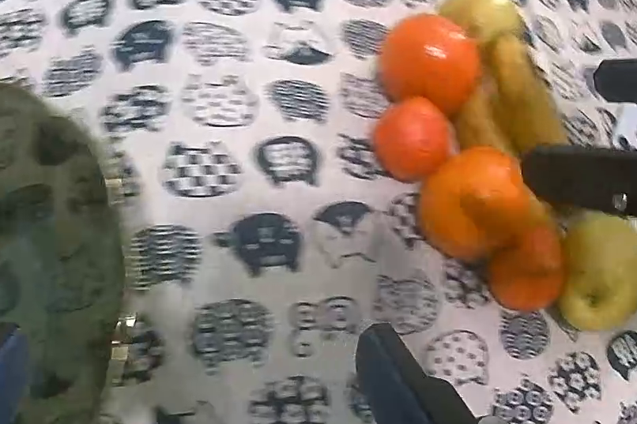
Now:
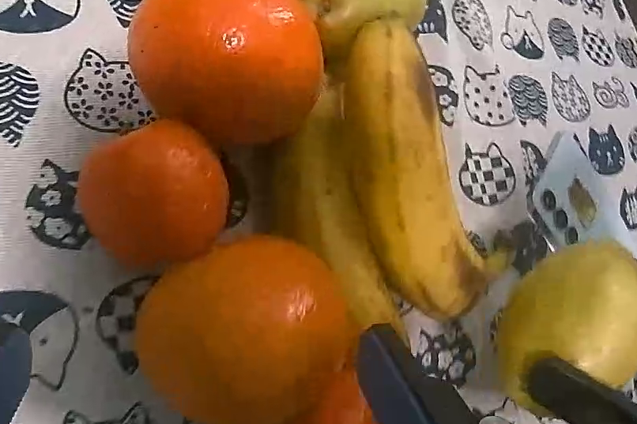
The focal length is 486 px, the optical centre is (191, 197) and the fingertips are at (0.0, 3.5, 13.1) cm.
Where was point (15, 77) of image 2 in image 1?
[311, 89]
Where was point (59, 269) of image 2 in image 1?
[364, 190]
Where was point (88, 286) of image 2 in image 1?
[380, 199]
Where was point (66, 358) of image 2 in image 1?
[375, 243]
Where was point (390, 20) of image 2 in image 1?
[508, 35]
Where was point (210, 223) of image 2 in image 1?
[448, 146]
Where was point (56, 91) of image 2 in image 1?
[335, 96]
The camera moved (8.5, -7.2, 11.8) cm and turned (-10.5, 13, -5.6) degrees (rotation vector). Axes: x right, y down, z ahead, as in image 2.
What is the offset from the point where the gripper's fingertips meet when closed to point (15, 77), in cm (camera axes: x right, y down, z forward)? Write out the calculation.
Match in image 1: (311, 89)
Lens distortion: too large to triangulate
Depth by eye ≈ 16.9 cm
Right of the camera ≈ -6.6 cm
Down from the camera ≈ -4.5 cm
Offset = (right, down, depth) - fingertips = (-6.6, -4.5, 16.9) - (0.0, 3.5, 13.1) = (-6.6, -8.0, 3.8) cm
Would the fingertips close on that exact spot? no
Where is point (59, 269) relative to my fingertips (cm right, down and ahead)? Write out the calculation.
Match in image 1: (364, 190)
Lens distortion: too large to triangulate
Depth by eye ≈ 16.1 cm
Right of the camera ≈ -4.5 cm
Down from the camera ≈ 2.5 cm
Offset = (right, down, depth) - fingertips = (-4.5, 2.5, 16.1) - (0.0, 3.5, 13.1) = (-4.5, -1.0, 3.0) cm
Would the fingertips close on that exact spot? no
